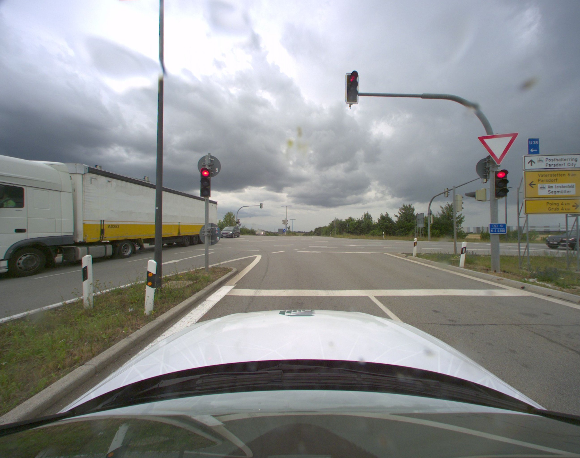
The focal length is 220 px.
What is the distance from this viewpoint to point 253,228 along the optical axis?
67020 millimetres

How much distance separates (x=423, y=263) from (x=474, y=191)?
10.9 ft

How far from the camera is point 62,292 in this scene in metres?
5.25

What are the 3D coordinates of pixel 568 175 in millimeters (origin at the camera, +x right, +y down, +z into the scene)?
(10600, -1977, 8385)

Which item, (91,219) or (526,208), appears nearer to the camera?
(526,208)

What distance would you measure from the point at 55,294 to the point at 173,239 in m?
11.7

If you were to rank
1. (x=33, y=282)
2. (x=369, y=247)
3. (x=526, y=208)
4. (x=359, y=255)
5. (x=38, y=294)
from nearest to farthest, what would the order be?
(x=38, y=294) < (x=33, y=282) < (x=526, y=208) < (x=359, y=255) < (x=369, y=247)

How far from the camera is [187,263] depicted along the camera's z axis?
9.45m

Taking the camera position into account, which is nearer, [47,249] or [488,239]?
[47,249]

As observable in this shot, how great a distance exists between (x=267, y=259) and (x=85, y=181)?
322 inches

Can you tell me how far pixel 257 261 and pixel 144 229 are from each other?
7.19 meters

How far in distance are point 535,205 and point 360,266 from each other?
7.15 metres

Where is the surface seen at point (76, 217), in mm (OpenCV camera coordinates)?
(-8567, -419, 8538)

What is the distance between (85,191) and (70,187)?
54 centimetres

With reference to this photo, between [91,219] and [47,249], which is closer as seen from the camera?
[47,249]

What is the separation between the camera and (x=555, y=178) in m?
8.41

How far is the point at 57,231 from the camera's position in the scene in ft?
25.9

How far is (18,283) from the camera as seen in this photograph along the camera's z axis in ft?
20.4

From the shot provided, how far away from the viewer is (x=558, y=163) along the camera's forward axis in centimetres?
843

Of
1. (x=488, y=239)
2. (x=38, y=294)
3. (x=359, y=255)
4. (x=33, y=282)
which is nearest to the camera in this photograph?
(x=38, y=294)

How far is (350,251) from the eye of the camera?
45.8 ft

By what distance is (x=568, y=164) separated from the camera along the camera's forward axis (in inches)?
331

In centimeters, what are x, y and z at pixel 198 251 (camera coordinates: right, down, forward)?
(-599, 147, 1357)
